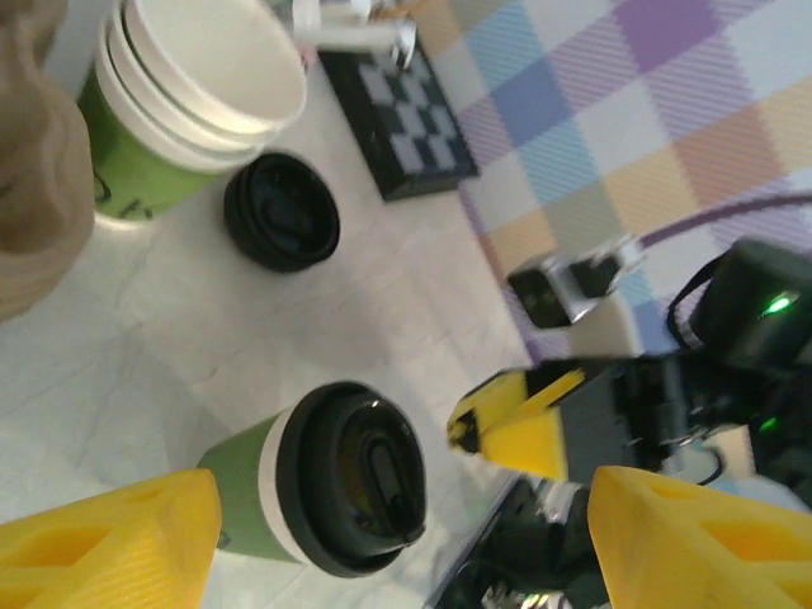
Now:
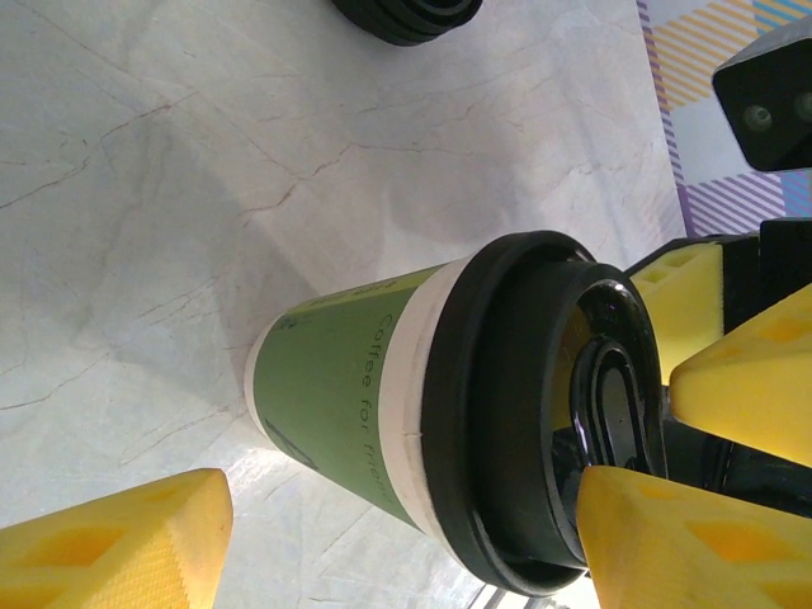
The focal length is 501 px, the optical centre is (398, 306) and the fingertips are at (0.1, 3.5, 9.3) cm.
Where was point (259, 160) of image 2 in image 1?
[196, 352]
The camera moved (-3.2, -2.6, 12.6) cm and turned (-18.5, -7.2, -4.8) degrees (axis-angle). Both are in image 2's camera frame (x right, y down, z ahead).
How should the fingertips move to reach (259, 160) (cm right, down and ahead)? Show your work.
Match in image 1: (196, 352)
Lens distortion: small, but the parallax is too slight for a reliable depth
Depth ≈ 20.0 cm
Right of the camera = (x − centre x) × depth / focal length = (259 − 398) × 20.0 / 501 = -5.5 cm
Down from the camera = (y − centre y) × depth / focal length = (160 − 306) × 20.0 / 501 = -5.8 cm
Offset = (right, down, depth) − fingertips = (-5.5, -5.8, 20.0) − (0.1, 3.5, 9.3) = (-5.6, -9.3, 10.7) cm
Between the fingers? no
